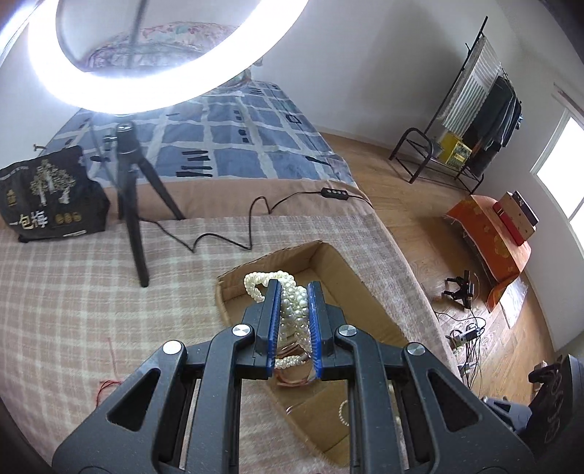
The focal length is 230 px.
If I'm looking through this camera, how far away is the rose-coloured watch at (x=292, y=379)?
about 22.8 centimeters
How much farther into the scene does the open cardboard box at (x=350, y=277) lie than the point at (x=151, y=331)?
about 8.3 centimeters
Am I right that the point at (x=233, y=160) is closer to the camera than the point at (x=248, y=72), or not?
yes
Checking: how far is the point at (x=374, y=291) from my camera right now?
about 35.7 centimeters
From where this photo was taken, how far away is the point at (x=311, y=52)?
about 110.5 centimeters
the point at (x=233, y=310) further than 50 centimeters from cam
no
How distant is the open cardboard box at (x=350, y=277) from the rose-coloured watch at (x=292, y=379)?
about 15.6 centimeters
